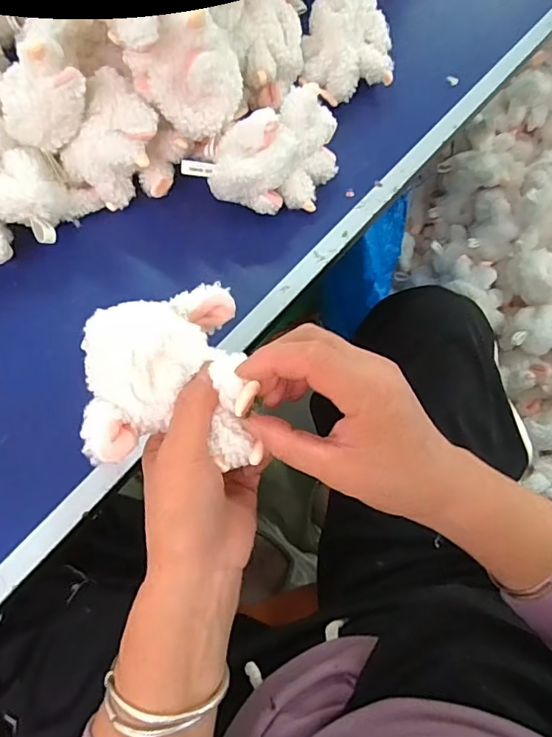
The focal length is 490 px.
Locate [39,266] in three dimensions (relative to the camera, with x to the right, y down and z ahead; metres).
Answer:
(-0.209, -0.090, 0.434)

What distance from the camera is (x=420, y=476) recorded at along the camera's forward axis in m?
0.268

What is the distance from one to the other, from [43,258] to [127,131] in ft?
0.438

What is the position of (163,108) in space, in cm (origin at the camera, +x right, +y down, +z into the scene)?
(-9.3, -21.5, 40.3)

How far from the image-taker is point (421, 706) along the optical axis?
1.012 ft

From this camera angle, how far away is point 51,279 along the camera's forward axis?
43.1 cm

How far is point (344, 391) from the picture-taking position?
25.0cm

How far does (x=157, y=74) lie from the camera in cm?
39.0

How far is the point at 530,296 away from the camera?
0.743 m

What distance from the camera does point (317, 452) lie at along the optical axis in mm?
272

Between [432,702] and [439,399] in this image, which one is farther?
[439,399]

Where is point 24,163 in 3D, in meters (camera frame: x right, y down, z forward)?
(-0.203, -0.166, 0.395)

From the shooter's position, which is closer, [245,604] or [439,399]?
[439,399]

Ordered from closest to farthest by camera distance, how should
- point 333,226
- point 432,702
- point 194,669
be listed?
point 194,669
point 432,702
point 333,226

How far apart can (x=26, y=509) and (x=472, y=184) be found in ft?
2.647

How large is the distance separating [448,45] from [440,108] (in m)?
0.119

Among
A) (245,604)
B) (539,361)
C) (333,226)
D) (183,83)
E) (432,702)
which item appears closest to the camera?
(432,702)

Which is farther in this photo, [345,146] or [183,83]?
[345,146]

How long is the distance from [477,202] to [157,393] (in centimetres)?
75.3

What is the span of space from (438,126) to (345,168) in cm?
11.6

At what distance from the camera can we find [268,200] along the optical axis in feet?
1.399

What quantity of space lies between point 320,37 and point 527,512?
47.2cm

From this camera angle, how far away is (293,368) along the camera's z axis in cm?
24.9
